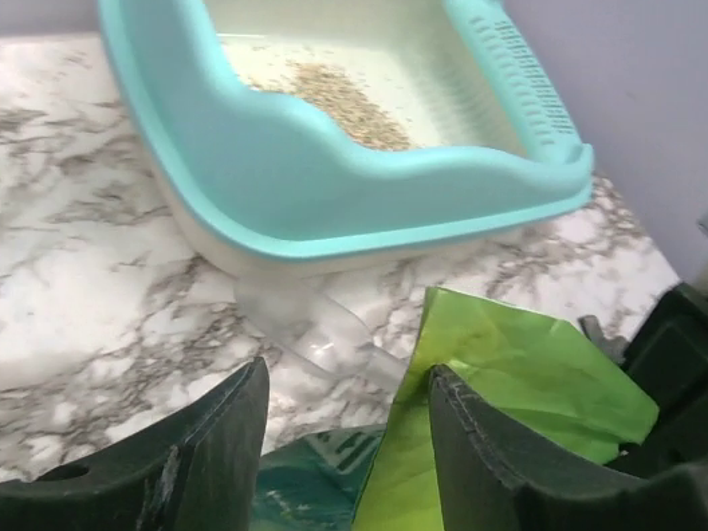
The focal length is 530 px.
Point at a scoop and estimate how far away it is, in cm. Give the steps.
Pixel: (307, 323)
Edge pixels: (298, 357), (340, 305)
Apparent span = √((340 − 298)² + (357 − 305)²) = 67 px
Actual span ≈ 5.6 cm
Depth = focal length × actual span / apparent span = 530 × 5.6 / 67 = 44.3 cm
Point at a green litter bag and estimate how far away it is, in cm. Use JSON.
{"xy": [368, 498], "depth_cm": 16.2}
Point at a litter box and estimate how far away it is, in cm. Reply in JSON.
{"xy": [268, 187], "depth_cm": 32.6}
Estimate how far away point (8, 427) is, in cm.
32.6
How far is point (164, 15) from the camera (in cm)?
32.3
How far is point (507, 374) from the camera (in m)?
0.166
